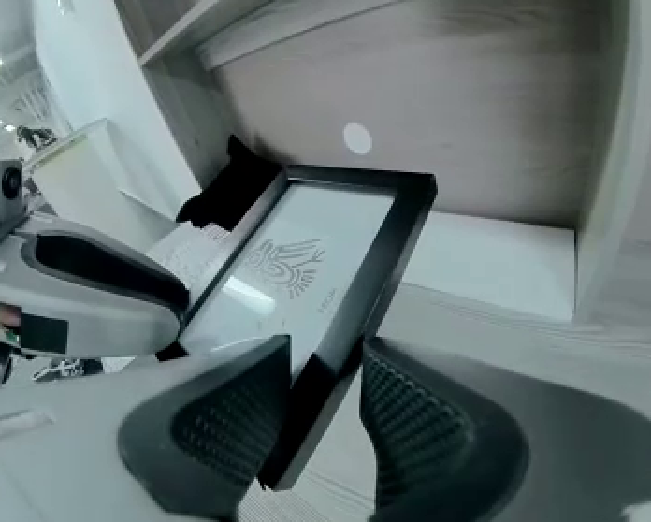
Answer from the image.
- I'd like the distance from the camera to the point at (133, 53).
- 34.5 cm
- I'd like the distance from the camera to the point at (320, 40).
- 29.1 cm
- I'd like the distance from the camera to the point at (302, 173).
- 15.9 cm
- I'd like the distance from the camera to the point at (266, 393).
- 9.8 cm
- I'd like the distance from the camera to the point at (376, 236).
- 12.7 cm
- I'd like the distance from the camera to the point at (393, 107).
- 30.9 cm
